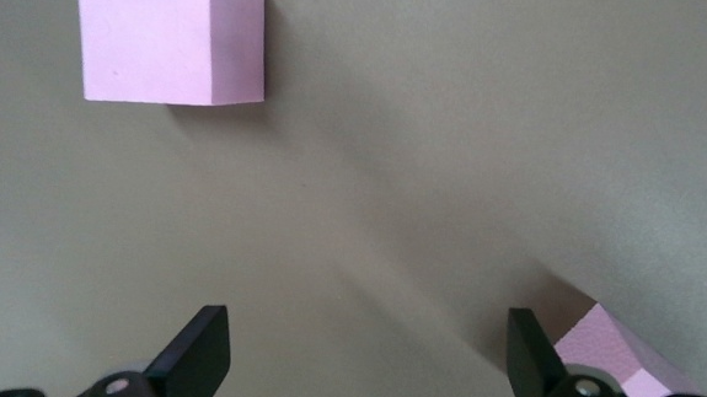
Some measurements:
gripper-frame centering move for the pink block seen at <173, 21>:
Left: 0.082 m, then up: 0.114 m.
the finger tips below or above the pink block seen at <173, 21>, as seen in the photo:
Below.
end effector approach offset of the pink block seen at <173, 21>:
0.041 m.
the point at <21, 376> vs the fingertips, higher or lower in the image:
Lower.
